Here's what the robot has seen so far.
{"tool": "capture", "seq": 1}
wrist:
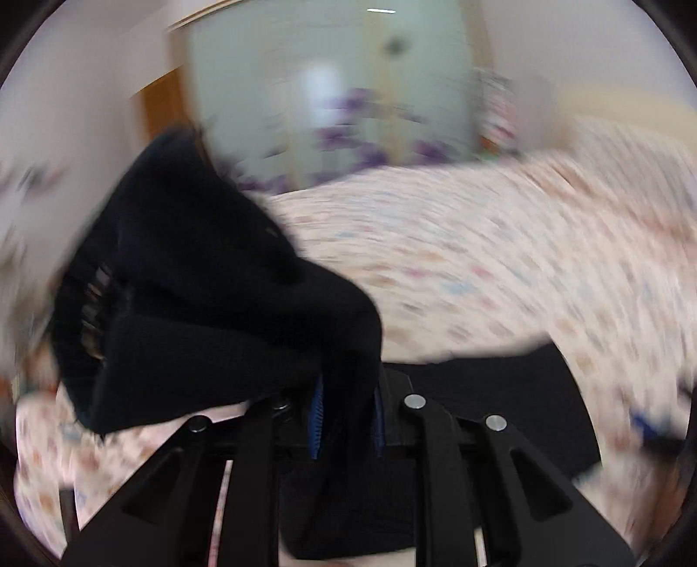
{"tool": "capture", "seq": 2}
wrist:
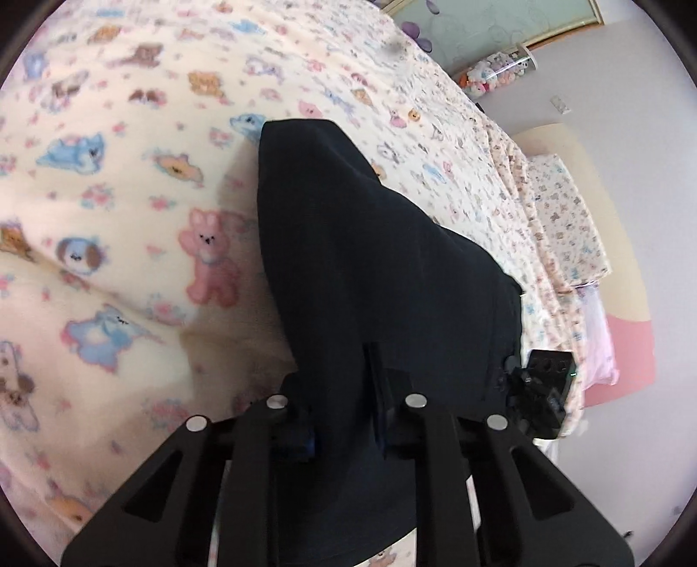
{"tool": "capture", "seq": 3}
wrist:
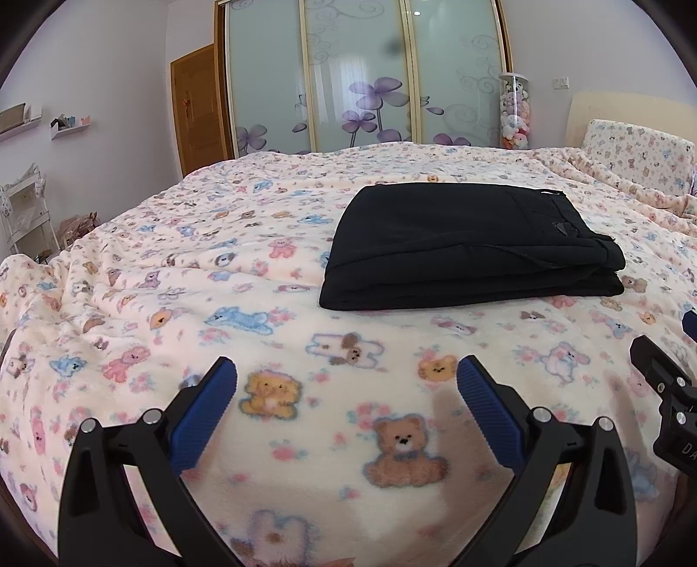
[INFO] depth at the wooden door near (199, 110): 229 centimetres
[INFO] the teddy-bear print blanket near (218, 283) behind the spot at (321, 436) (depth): 13 centimetres
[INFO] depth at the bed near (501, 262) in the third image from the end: 47 centimetres
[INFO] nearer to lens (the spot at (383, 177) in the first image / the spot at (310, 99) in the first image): the spot at (383, 177) in the first image
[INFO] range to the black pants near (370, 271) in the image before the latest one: 14 centimetres
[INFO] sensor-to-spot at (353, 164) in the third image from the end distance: 203 centimetres
